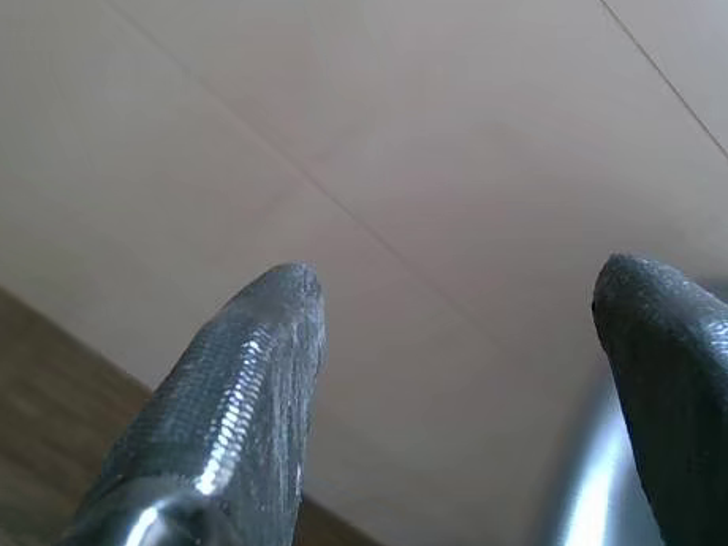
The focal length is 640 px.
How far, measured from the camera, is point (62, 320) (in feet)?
2.81

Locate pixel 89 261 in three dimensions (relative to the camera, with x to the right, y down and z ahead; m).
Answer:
(-0.328, -0.014, 0.789)

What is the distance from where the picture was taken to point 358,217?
54.0 centimetres

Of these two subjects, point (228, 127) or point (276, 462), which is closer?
point (276, 462)

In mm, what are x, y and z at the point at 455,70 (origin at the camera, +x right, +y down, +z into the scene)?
(62, -138, 428)

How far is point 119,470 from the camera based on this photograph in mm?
60

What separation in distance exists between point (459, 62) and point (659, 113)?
0.14m

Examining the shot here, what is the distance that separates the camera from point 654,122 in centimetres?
40.5

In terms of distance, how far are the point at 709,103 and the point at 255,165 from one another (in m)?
0.34

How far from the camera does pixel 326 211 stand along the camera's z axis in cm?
54.5

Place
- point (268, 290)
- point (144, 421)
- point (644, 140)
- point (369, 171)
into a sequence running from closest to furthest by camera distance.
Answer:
point (144, 421), point (268, 290), point (644, 140), point (369, 171)

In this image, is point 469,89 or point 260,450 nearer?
point 260,450

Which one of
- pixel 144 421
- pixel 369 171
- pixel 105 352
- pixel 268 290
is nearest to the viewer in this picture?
pixel 144 421

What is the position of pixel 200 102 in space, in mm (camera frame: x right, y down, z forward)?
(-130, -136, 511)

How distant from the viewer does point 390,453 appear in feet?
2.60

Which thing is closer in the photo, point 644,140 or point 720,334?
point 720,334

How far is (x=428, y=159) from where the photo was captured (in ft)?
1.57

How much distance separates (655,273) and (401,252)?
18.15 inches

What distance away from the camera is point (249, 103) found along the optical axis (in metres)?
0.50

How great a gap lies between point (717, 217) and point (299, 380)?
43.9 cm

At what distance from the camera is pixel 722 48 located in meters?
0.36

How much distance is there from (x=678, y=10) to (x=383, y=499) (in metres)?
0.70

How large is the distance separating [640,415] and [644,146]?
383 millimetres
